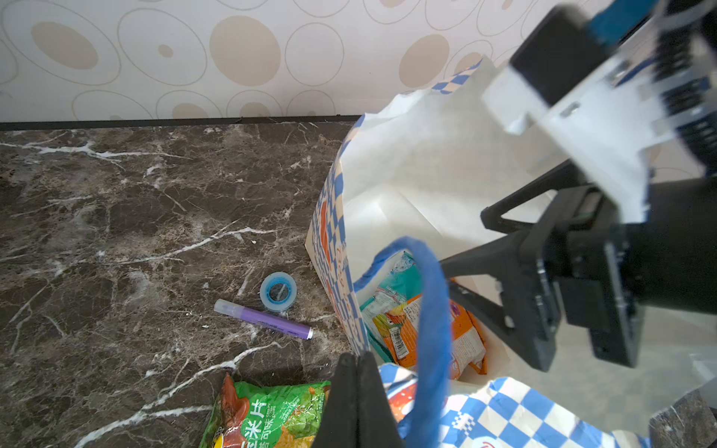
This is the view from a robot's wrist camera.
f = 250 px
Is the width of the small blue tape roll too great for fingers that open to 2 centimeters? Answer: Yes.
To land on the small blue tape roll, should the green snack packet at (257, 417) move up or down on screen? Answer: Up.
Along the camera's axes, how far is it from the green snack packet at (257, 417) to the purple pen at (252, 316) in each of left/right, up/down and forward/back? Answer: Left: 2.9 centimeters / up: 8.4 centimeters / forward: 5.7 centimeters.
